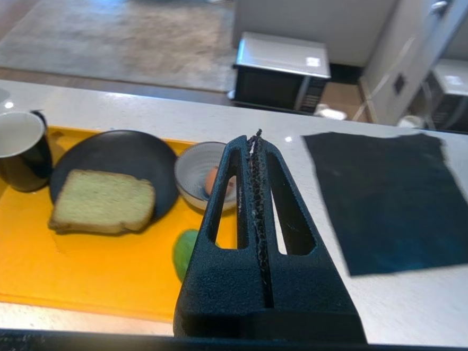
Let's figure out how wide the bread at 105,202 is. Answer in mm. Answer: 136 millimeters
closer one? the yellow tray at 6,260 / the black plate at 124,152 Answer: the yellow tray
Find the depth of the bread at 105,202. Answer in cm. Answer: 48.4 centimeters
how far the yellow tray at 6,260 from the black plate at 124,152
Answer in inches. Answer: 9.0 inches
